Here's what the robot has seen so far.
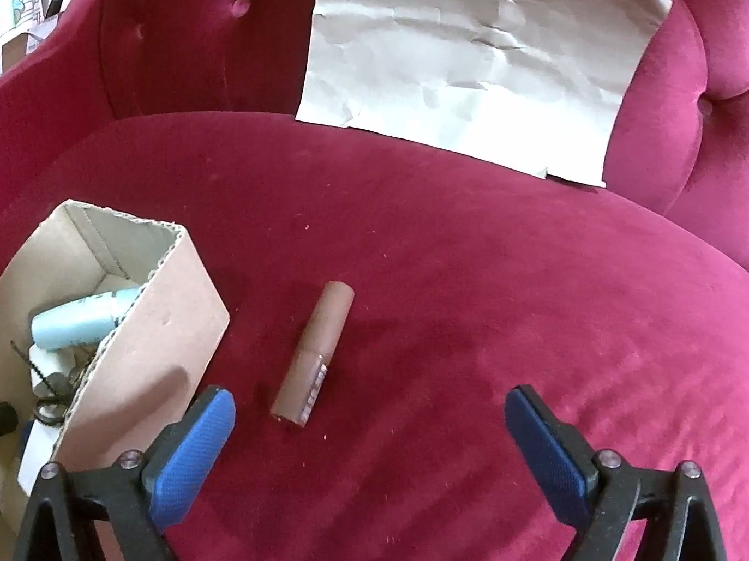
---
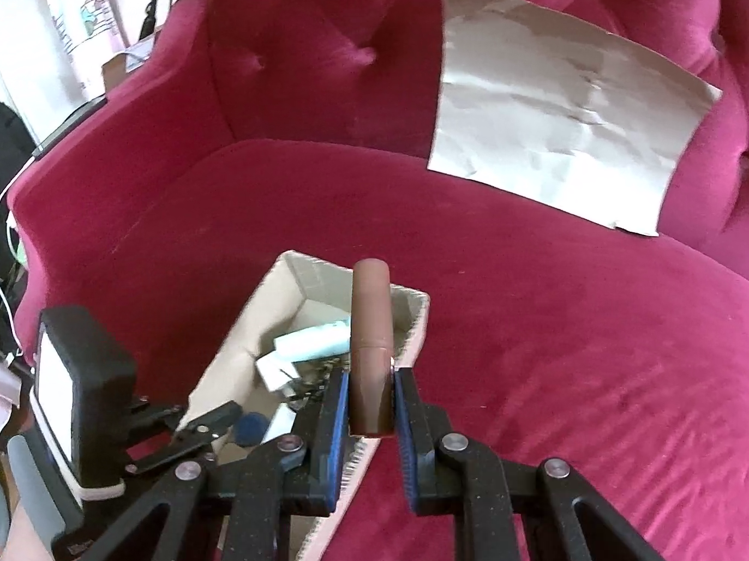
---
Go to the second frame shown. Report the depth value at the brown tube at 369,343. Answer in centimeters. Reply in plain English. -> 12.0cm from the camera.
